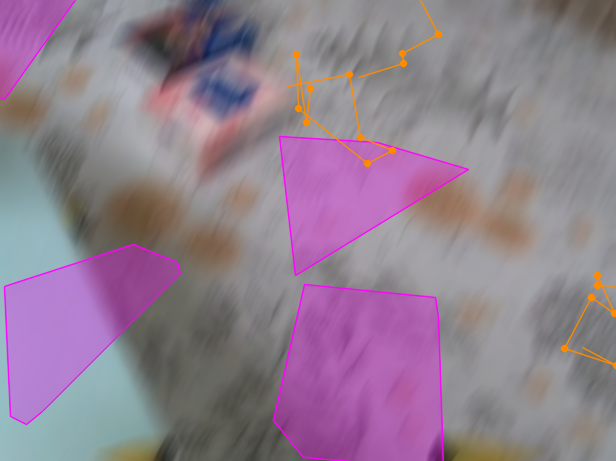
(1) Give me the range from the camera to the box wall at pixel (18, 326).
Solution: 138 mm.
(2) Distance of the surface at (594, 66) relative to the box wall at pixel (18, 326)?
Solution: 478 mm.
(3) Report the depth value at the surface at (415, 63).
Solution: 429 mm.
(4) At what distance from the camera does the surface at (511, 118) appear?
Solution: 407 mm.
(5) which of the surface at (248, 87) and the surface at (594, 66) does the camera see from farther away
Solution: The surface at (594, 66).
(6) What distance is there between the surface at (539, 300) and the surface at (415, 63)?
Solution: 207 mm.
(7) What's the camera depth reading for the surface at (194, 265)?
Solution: 286 mm.
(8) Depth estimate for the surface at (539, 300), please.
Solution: 310 mm.
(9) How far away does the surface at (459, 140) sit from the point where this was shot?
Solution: 382 mm.
